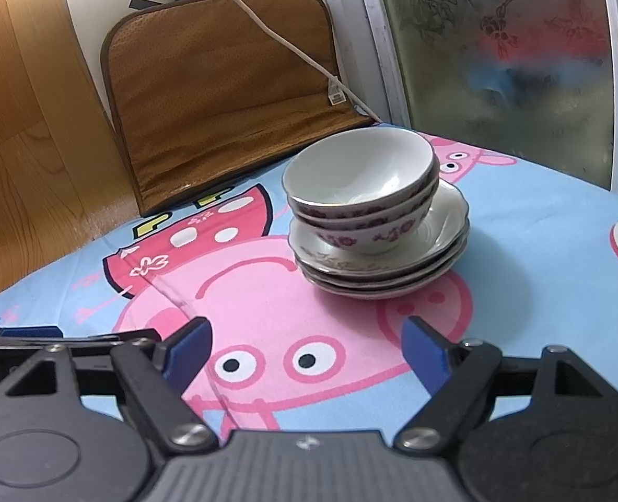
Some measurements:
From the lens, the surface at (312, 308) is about 9.6 inches away.
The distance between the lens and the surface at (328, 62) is 24.0 inches.
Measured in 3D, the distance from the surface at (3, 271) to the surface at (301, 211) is 20.6 inches.
